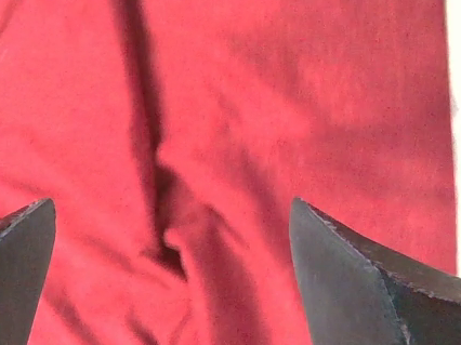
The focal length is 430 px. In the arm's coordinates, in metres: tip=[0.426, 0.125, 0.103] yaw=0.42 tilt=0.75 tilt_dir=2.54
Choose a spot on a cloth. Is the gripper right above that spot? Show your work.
Cloth: pixel (252, 80)
Spot straight below the gripper: (249, 155)
Offset right in the image ≈ 0.001 m
Offset up in the image ≈ 0.039 m
Image right, in the arm's axes = (cos(yaw), sin(yaw)) = (cos(0.42), sin(0.42)) = (0.913, 0.408)
Image up, in the arm's axes = (-sin(yaw), cos(yaw)) = (-0.408, 0.913)
Move = offset right × image right + offset up × image up = 0.001 × (0.913, 0.408) + 0.039 × (-0.408, 0.913) = (-0.015, 0.036) m
New position = tip + move = (0.426, 0.125) + (-0.015, 0.036) = (0.411, 0.161) m
Length of the move = √((-0.015)² + 0.036²) = 0.039 m
Lined up (within 0.02 m)? 0.039 ≥ 0.02, so no
